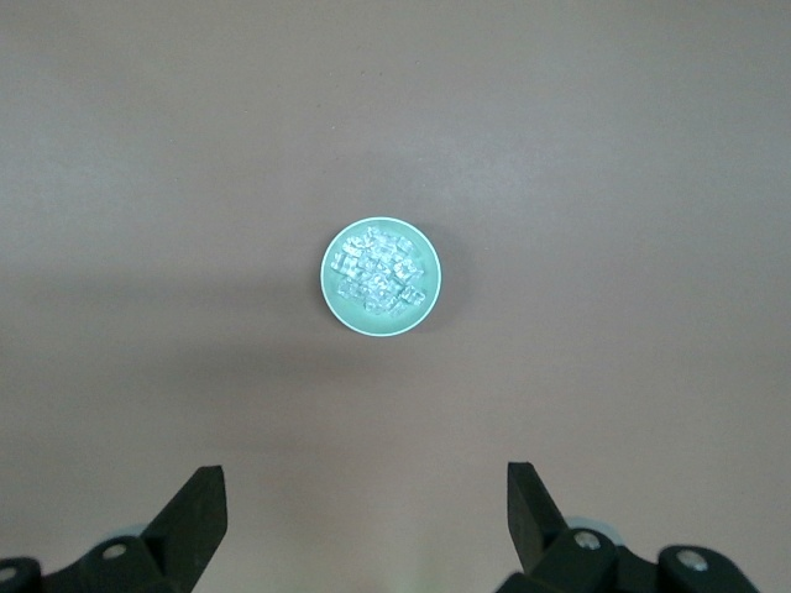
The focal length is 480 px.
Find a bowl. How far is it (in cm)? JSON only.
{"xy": [350, 311], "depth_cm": 56.9}
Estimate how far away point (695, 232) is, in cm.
57.8
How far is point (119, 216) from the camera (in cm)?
57.8
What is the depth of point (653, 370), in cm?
60.7
